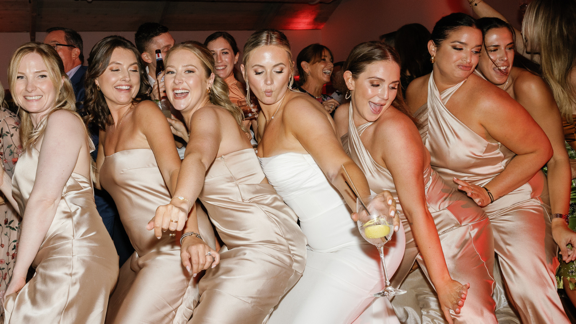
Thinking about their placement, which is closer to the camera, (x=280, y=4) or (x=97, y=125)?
(x=97, y=125)

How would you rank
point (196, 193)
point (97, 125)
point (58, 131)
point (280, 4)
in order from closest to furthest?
point (196, 193) → point (58, 131) → point (97, 125) → point (280, 4)

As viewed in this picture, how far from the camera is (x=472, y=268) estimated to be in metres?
2.39

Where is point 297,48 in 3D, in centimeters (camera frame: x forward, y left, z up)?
(1133, -24, 304)

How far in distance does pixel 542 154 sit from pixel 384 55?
1.17m

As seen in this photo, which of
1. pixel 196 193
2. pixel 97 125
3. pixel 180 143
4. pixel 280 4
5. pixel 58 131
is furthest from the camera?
pixel 280 4

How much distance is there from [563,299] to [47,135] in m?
4.08

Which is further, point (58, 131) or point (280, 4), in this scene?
point (280, 4)

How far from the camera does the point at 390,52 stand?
7.98 ft

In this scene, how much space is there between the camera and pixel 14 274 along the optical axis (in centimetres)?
207

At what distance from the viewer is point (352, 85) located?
255cm

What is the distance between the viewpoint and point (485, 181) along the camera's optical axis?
2787 mm

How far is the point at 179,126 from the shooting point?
2.81 metres

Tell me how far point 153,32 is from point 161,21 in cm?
640

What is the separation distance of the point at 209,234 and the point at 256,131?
30.0 inches

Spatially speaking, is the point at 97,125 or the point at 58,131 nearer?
the point at 58,131

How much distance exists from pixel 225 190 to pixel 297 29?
9.83 metres

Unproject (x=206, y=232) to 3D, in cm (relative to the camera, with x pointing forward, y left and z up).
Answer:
(253, 49, -42)

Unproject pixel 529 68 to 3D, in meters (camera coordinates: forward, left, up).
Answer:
(3.12, -1.78, 0.68)

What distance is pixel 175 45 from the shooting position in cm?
253

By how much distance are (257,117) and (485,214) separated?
5.09ft

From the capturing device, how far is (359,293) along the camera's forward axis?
209 centimetres

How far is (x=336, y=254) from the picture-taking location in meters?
2.19
